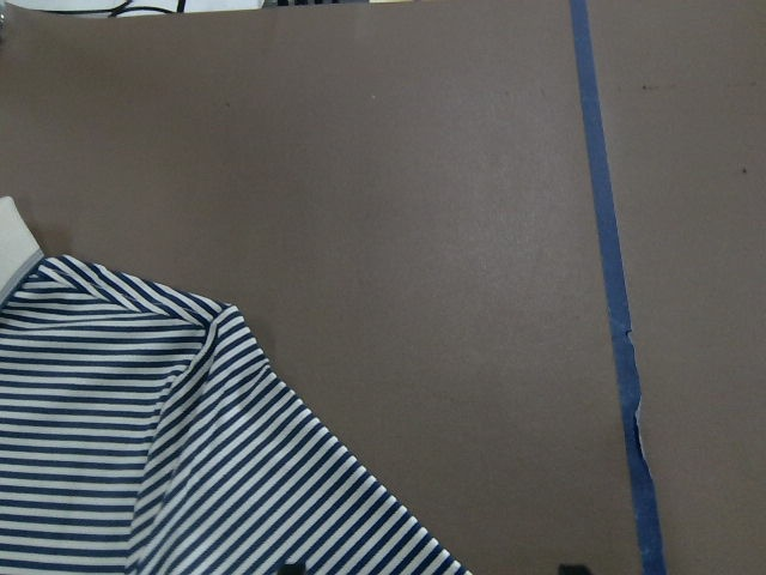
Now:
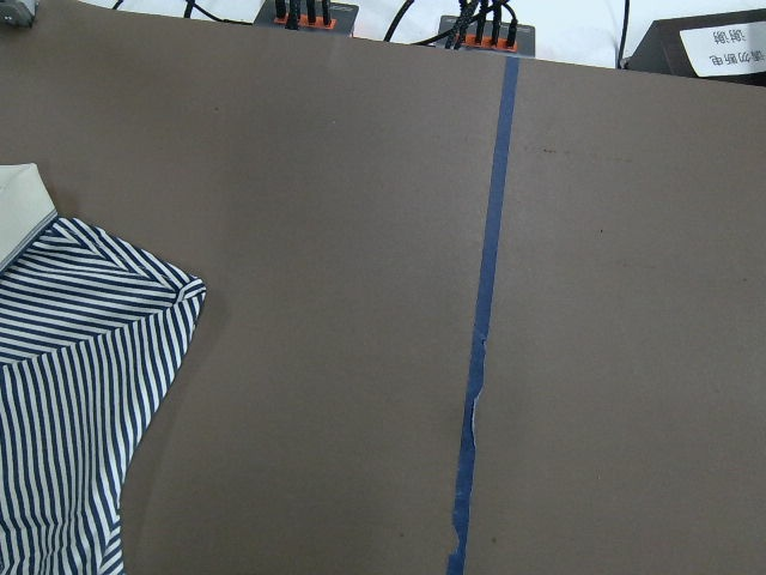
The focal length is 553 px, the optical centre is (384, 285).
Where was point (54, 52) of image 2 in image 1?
[26, 71]
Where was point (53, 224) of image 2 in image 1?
[38, 267]
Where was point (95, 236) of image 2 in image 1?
[93, 275]
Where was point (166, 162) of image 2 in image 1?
[174, 173]
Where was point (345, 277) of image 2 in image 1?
[423, 278]
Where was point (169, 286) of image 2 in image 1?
[196, 322]
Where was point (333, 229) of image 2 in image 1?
[396, 221]
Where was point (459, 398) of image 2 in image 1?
[612, 415]
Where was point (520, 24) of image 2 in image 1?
out of view
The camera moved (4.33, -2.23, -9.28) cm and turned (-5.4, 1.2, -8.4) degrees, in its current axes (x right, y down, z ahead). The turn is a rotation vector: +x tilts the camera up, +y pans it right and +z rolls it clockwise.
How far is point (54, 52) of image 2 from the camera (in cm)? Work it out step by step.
Same point in image 1: (26, 71)
Lens distortion: small
Without the rotation = (26, 71) rotated by (5.4, -1.2, 8.4) degrees = (33, -50)
Shift in y = -50 - 52 = -102 px
Pixels from centre = -50 - 285 = -335 px
Depth = (focal length * move down - pixels from centre * move ahead) / shift = (553 * (-2.23) - (-335) * (-9.28)) / (-102) = (-1233.19 - 3108.8) / (-102) = -4341.99 / (-102) = 42.6 cm
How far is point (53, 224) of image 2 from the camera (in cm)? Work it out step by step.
Same point in image 1: (38, 267)
Lens distortion: small
Without the rotation = (38, 267) rotated by (5.4, -1.2, 8.4) degrees = (28, 161)
Shift in y = 161 - 224 = -63 px
Pixels from centre = 161 - 285 = -124 px
Depth = (focal length * move down - pixels from centre * move ahead) / shift = (553 * (-2.23) - (-124) * (-9.28)) / (-63) = (-1233.19 - 1150.72) / (-63) = -2383.91 / (-63) = 37.8 cm
